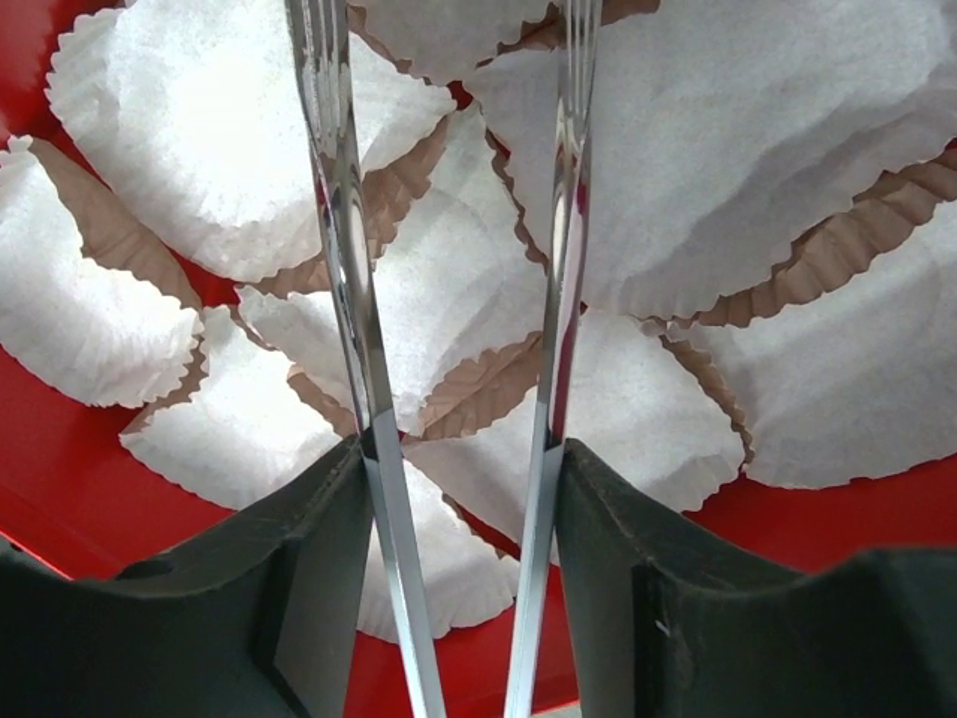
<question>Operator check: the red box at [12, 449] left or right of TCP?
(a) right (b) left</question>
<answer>(b)</answer>
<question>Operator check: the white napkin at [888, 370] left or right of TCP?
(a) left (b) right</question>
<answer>(b)</answer>
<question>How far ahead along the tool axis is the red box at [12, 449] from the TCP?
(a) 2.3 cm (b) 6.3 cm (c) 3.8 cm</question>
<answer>(a)</answer>
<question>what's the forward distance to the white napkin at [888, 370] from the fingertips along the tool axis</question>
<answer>2.1 cm</answer>
